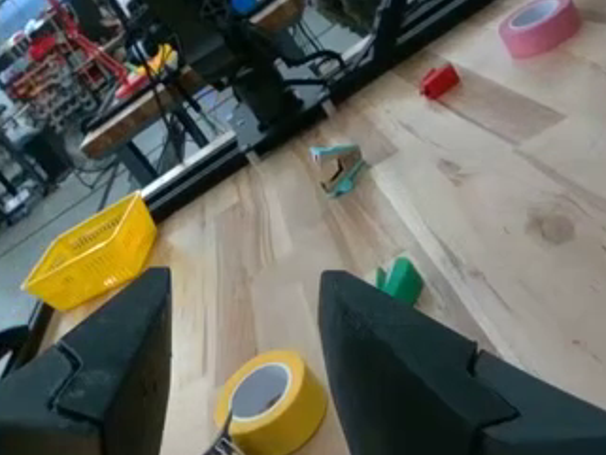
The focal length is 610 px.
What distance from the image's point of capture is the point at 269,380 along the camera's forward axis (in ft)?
1.202

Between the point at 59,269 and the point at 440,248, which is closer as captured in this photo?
the point at 440,248

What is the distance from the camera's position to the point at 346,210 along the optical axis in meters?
0.528

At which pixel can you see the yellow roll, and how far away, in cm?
(270, 403), 35.0 cm

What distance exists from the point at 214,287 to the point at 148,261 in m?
0.170

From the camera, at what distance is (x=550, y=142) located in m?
0.446

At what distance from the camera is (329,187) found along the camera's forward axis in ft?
1.864

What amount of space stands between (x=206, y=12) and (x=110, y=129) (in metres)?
1.092

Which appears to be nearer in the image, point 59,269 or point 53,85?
point 59,269

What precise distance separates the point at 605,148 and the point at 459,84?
20.9 cm

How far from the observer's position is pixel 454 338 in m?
0.082

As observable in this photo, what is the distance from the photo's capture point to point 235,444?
0.344 metres

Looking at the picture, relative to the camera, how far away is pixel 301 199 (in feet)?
1.939

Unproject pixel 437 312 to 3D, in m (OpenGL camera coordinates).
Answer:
(0.075, -0.049, -0.373)

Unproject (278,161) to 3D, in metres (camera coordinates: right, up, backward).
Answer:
(-0.030, 0.076, -0.703)

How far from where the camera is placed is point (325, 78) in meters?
0.744

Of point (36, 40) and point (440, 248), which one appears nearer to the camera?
point (440, 248)

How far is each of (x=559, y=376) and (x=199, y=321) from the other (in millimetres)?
296
